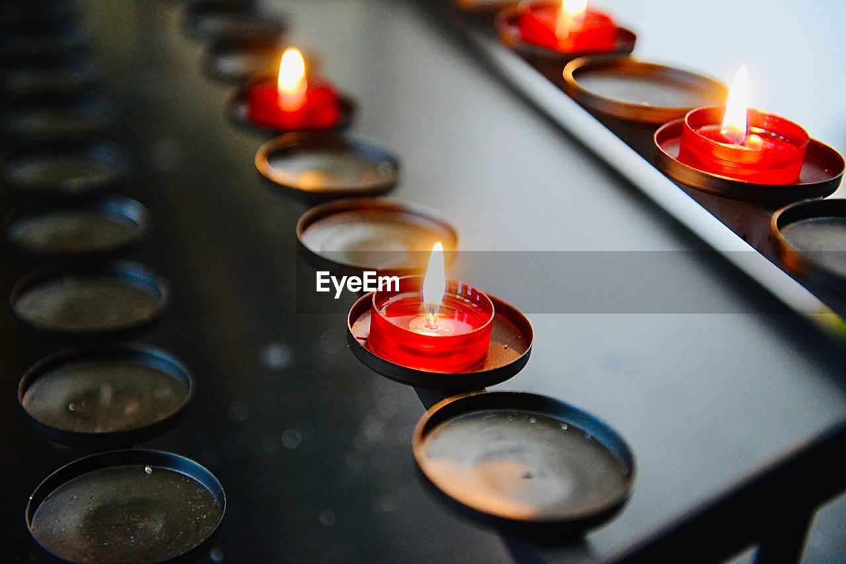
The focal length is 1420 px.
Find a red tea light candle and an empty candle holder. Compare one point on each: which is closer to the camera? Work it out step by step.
Red tea light candle: pixel (743, 139), depth ≈ 44.7 cm
Empty candle holder: pixel (523, 462), depth ≈ 39.8 cm
Compare the depths: 39.8 < 44.7
Closer to the camera: empty candle holder
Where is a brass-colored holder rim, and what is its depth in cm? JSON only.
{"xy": [765, 195], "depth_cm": 42.4}
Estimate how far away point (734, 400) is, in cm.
54.3
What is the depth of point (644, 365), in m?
0.58
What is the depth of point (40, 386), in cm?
48.3
